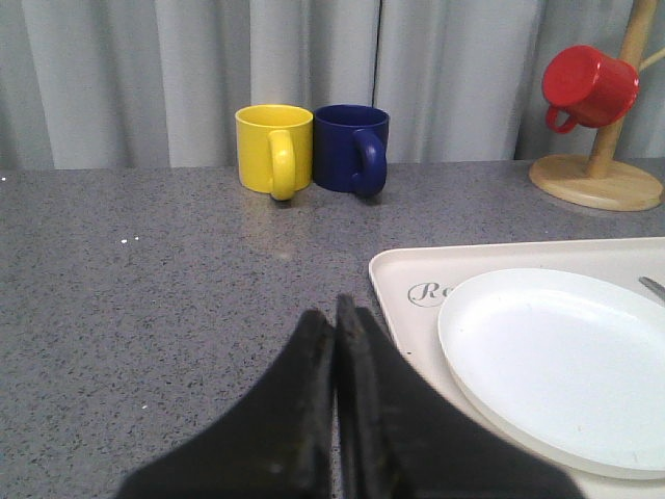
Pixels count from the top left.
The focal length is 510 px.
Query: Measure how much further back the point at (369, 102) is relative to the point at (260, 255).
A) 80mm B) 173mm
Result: B) 173mm
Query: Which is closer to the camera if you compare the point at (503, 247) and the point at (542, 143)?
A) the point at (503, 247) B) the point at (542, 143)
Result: A) the point at (503, 247)
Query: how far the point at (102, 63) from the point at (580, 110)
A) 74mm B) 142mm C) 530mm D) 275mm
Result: C) 530mm
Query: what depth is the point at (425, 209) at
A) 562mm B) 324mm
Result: A) 562mm
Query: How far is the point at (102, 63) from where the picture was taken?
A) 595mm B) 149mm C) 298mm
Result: A) 595mm
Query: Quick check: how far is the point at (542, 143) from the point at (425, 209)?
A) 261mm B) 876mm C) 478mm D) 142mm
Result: A) 261mm
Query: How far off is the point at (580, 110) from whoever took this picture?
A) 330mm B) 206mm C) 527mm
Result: C) 527mm
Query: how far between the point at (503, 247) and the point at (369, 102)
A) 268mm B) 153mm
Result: A) 268mm
